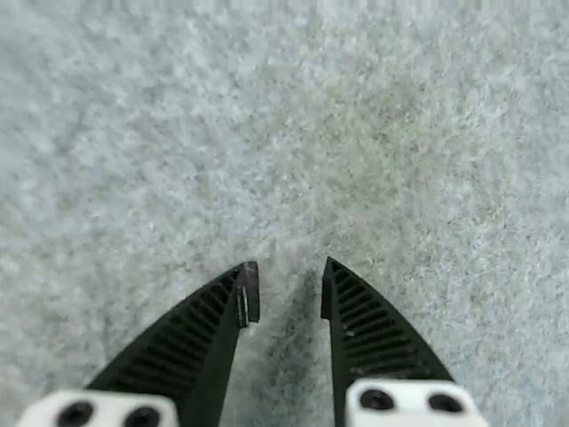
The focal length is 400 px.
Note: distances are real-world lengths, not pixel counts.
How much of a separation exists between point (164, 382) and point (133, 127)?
0.200ft

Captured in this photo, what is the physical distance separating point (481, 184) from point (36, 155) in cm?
14.3

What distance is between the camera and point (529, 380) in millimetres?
180

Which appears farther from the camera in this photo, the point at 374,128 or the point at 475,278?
the point at 475,278

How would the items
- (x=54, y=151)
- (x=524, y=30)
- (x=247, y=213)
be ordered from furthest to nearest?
1. (x=524, y=30)
2. (x=247, y=213)
3. (x=54, y=151)

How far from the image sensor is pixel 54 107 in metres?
0.096

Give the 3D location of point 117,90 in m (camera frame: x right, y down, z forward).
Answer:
(-0.039, -0.029, 0.100)

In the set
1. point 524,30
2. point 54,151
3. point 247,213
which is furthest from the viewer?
point 524,30

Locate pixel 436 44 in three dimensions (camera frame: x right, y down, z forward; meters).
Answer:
(0.052, -0.052, 0.130)

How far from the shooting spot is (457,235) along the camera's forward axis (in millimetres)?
151

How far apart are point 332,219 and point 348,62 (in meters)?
0.048

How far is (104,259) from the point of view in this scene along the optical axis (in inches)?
4.09

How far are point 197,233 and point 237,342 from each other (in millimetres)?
37

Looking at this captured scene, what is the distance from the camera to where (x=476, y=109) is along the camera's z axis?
14.2 centimetres

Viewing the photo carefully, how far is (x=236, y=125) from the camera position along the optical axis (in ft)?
0.369

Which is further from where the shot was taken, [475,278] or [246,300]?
[475,278]

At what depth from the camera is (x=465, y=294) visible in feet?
0.523

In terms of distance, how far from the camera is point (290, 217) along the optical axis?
4.88 inches

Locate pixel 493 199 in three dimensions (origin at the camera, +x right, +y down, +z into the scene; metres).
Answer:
(0.083, -0.003, 0.154)

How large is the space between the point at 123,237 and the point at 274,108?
0.177 ft

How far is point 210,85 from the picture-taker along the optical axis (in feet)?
0.353

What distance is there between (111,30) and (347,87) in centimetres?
6.6

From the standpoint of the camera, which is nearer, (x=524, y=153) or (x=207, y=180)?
(x=207, y=180)
